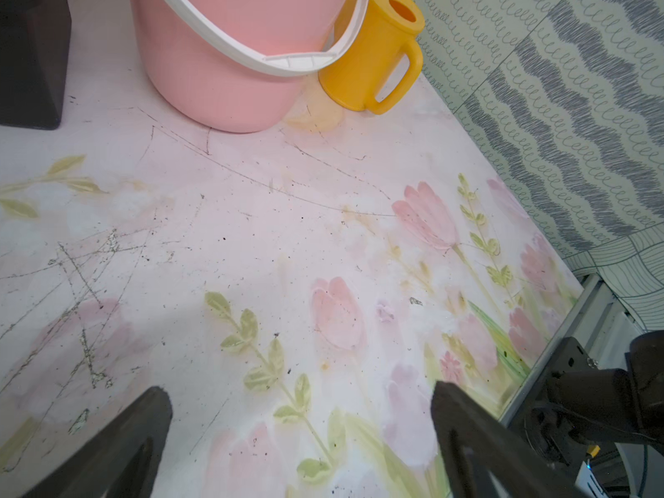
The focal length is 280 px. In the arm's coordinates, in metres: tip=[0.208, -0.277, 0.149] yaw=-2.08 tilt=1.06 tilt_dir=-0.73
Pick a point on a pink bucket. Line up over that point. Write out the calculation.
Pink bucket: pixel (235, 99)
Spot straight below the gripper: (234, 414)
Gap right in the image ≈ -0.040 m
Gap up in the image ≈ 0.233 m
Image right, in the arm's axes = (cos(yaw), sin(yaw)) = (cos(-2.08), sin(-2.08)) = (-0.487, -0.873)
Image up, in the arm's axes = (-sin(yaw), cos(yaw)) = (0.873, -0.487)
Move = gap right * image right + gap up * image up = -0.040 * (-0.487, -0.873) + 0.233 * (0.873, -0.487) = (0.223, -0.079) m
Target = tip + move = (0.208, -0.277) + (0.223, -0.079) = (0.431, -0.356) m
Distance to move = sqrt(0.223^2 + (-0.079)^2) = 0.237 m
Lined up before moving (within 0.02 m)? 0.237 >= 0.02, so no
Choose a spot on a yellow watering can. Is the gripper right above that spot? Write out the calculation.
Yellow watering can: pixel (354, 78)
Spot straight below the gripper: (234, 414)
Gap right in the image ≈ 0.107 m
Gap up in the image ≈ 0.370 m
Image right, in the arm's axes = (cos(yaw), sin(yaw)) = (cos(-2.08), sin(-2.08)) = (-0.487, -0.873)
Image up, in the arm's axes = (-sin(yaw), cos(yaw)) = (0.873, -0.487)
Move = gap right * image right + gap up * image up = 0.107 * (-0.487, -0.873) + 0.370 * (0.873, -0.487) = (0.271, -0.274) m
Target = tip + move = (0.208, -0.277) + (0.271, -0.274) = (0.479, -0.551) m
Distance to move = sqrt(0.271^2 + (-0.274)^2) = 0.385 m
Lined up (within 0.02 m)? 0.385 >= 0.02, so no
